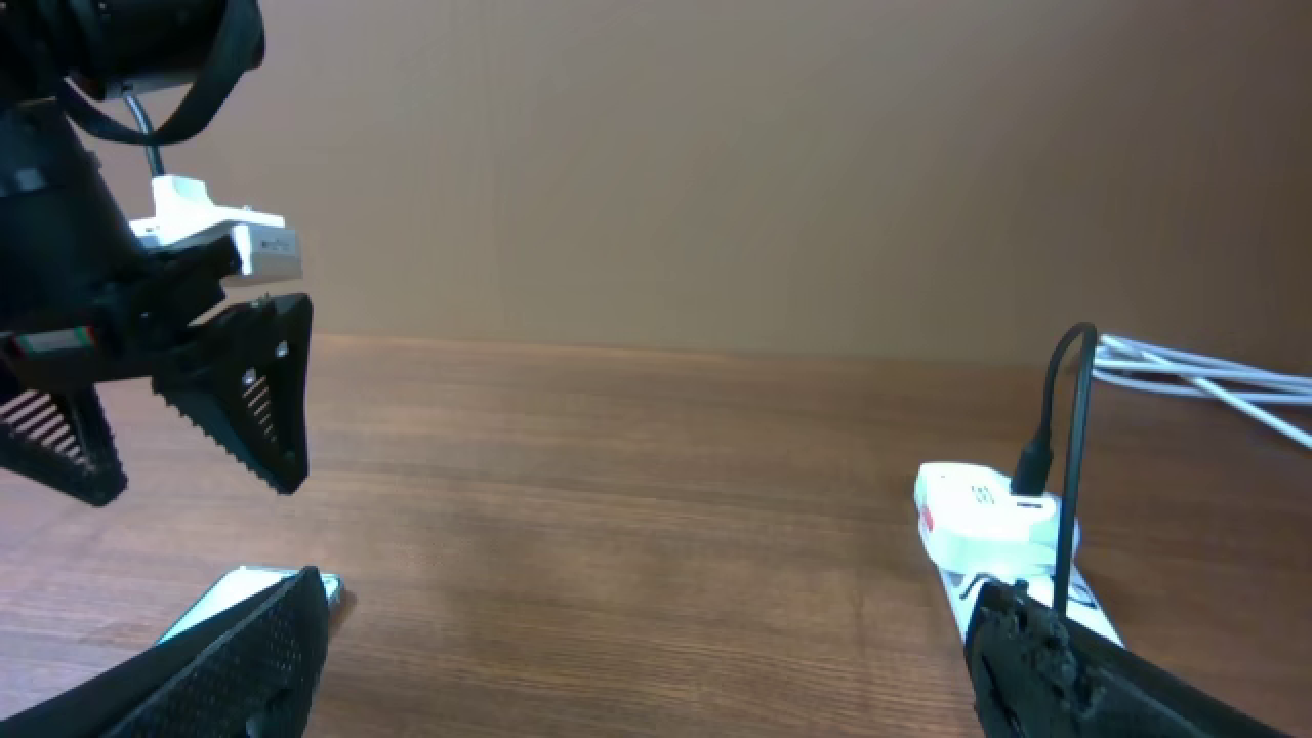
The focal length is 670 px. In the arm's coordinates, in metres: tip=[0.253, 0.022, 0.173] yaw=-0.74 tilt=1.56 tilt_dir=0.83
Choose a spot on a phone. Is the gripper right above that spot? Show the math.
Phone: pixel (238, 577)
Spot straight below the gripper: below the image
Gap right in the image ~ -0.221 m
Gap up in the image ~ 0.200 m
Image right, in the arm's axes = (cos(yaw), sin(yaw)) = (cos(-0.74), sin(-0.74)) = (0.738, -0.674)
Image up, in the arm's axes = (-sin(yaw), cos(yaw)) = (0.674, 0.738)
Move = gap right * image right + gap up * image up = -0.221 * (0.738, -0.674) + 0.200 * (0.674, 0.738) = (-0.028, 0.297) m
Goal = tip + move = (0.253, 0.022) + (-0.028, 0.297) = (0.225, 0.319) m
Distance to move = sqrt((-0.028)**2 + 0.297**2) = 0.298 m
Lined up (within 0.02 m)? 0.298 >= 0.02, so no
